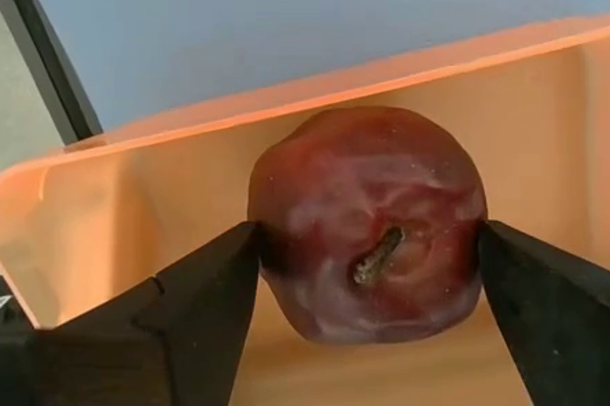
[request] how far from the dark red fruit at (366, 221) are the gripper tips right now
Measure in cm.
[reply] 1.4 cm
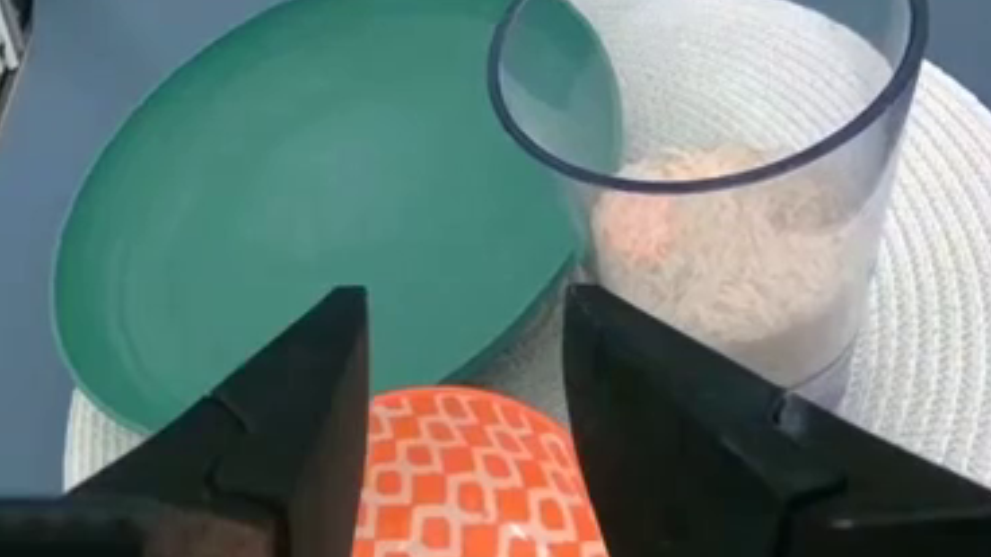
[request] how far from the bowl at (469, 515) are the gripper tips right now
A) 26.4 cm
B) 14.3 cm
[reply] B
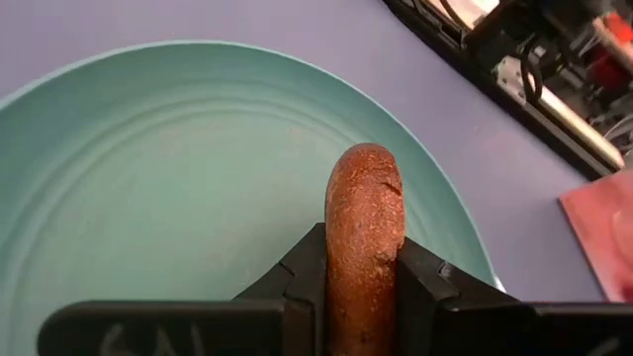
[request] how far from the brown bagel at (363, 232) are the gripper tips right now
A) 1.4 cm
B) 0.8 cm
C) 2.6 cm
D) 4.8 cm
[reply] C
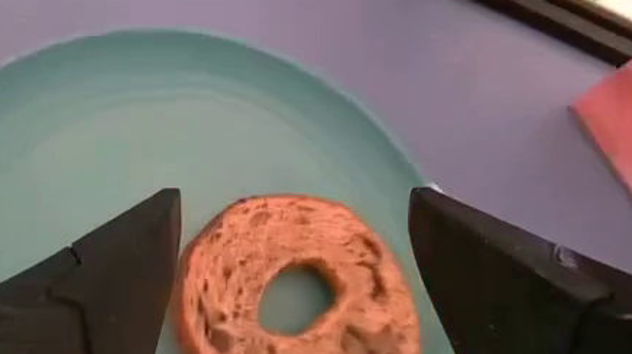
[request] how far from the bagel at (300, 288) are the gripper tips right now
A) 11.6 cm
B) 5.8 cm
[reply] A
